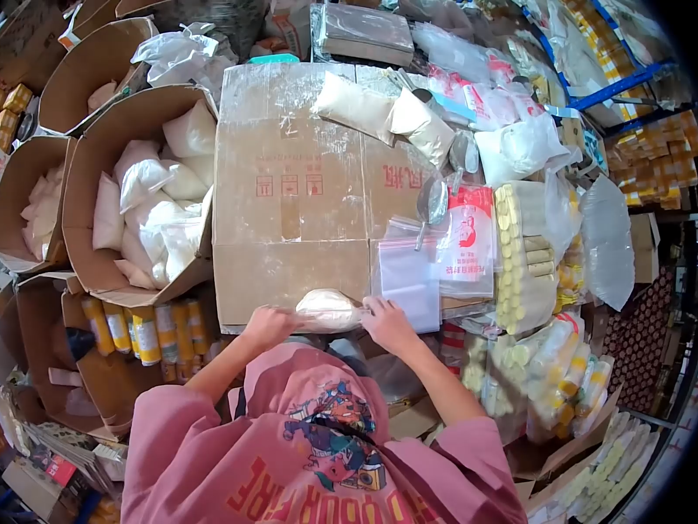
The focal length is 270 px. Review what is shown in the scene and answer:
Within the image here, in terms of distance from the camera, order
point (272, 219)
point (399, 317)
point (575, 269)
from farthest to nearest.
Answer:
point (575, 269) > point (272, 219) > point (399, 317)

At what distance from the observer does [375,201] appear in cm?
82.3

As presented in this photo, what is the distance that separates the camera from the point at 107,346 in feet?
2.371

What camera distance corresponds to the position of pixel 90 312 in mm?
665

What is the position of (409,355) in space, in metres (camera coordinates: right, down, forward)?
(0.119, 0.179, 0.491)

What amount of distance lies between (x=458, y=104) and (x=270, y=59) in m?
0.888

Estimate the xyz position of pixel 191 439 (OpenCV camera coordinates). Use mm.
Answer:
(-180, 215, 227)

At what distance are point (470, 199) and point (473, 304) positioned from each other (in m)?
0.385

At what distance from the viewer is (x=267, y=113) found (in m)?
0.731

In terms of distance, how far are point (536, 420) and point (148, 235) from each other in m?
1.838

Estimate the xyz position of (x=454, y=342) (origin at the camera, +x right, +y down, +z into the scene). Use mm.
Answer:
(601, 448, 1392)

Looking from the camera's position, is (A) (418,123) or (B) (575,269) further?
(B) (575,269)

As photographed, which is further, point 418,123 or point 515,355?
point 515,355

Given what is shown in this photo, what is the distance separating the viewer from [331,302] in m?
0.613

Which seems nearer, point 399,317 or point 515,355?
point 399,317

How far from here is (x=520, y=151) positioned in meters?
0.794

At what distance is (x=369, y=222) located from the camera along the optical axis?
32.32 inches

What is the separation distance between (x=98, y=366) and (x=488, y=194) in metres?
1.686

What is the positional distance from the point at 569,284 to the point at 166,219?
1.854 meters

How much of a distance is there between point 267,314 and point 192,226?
2.190 feet

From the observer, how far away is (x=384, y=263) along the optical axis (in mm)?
827

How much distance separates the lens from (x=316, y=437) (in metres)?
0.329

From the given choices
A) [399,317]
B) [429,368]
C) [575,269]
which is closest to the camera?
[429,368]
